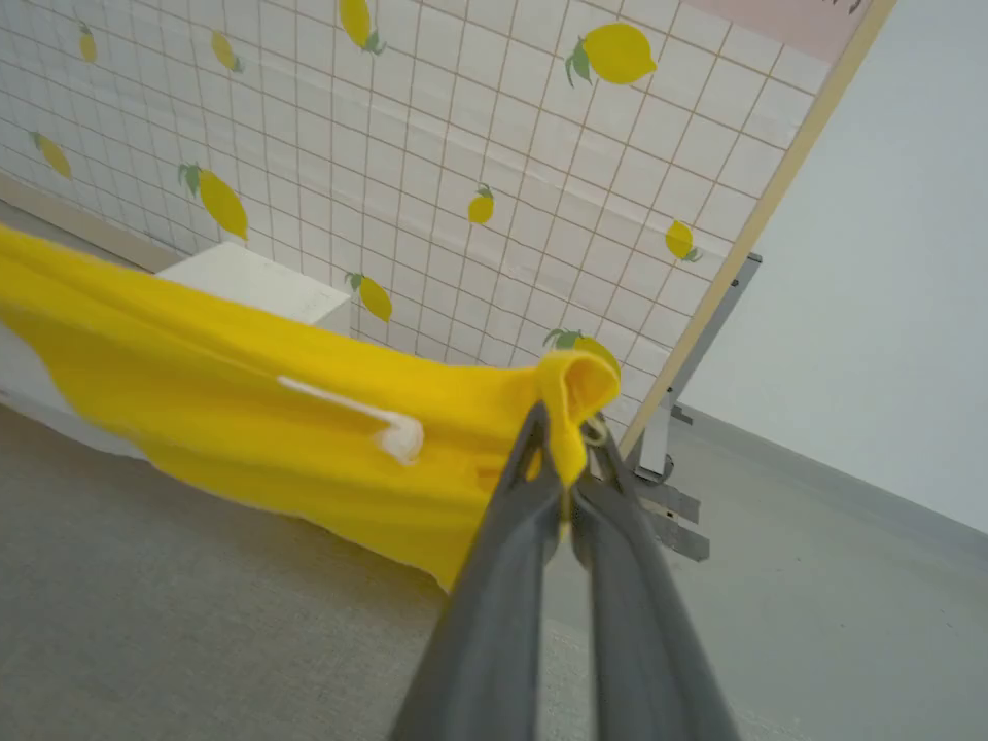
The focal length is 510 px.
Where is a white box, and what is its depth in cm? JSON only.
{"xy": [254, 288], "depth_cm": 69.9}
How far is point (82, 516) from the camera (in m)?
0.234
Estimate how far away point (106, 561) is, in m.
0.222
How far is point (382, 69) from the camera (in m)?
0.546
